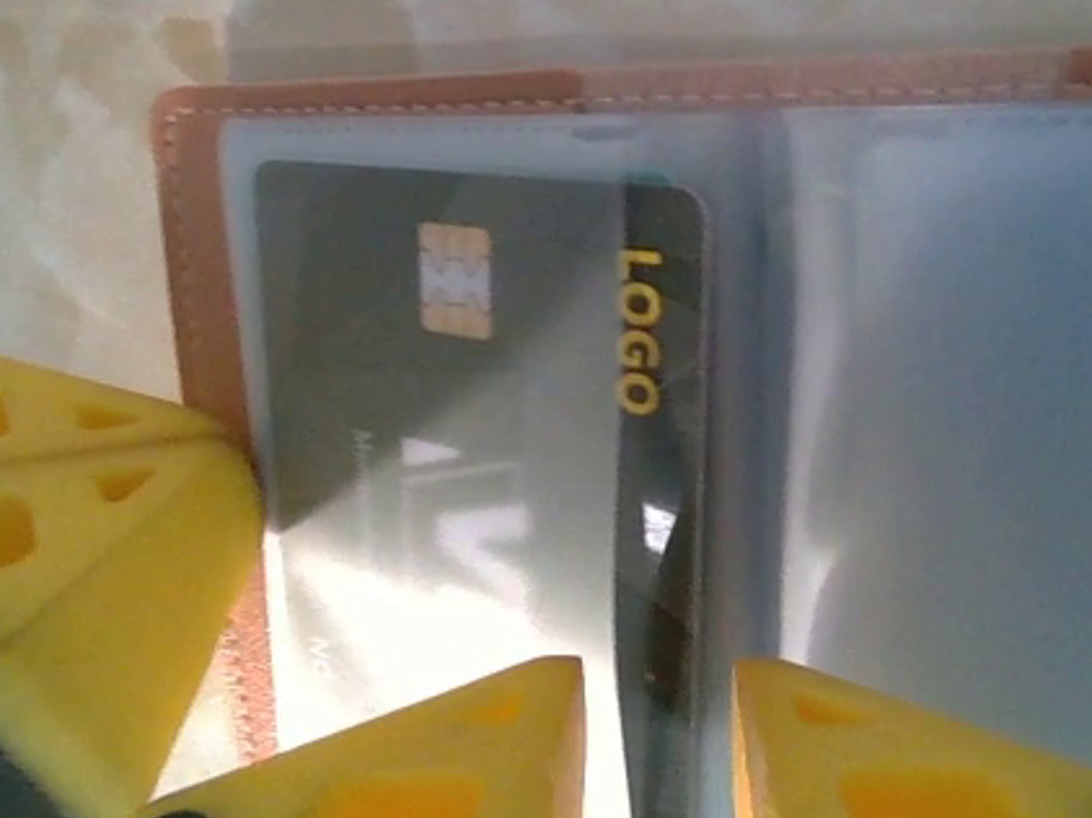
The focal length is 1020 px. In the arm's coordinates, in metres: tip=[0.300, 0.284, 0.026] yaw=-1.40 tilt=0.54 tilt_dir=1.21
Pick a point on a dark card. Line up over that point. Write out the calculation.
Dark card: pixel (477, 394)
Spot straight below the gripper: (712, 654)
Gap right in the image ≈ -0.027 m
Gap up in the image ≈ 0.024 m
Image right, in the arm's axes = (cos(yaw), sin(yaw)) = (cos(-1.40), sin(-1.40)) = (0.170, -0.985)
Image up, in the arm's axes = (-sin(yaw), cos(yaw)) = (0.985, 0.170)
Move = gap right · image right + gap up · image up = -0.027 · (0.170, -0.985) + 0.024 · (0.985, 0.170) = (0.019, 0.031) m
Target = tip + move = (0.300, 0.284) + (0.019, 0.031) = (0.319, 0.315) m
Distance to move = √(0.019² + 0.031²) = 0.036 m
Lined up to begin with (within 0.02 m)? 0.036 ≥ 0.02, so no
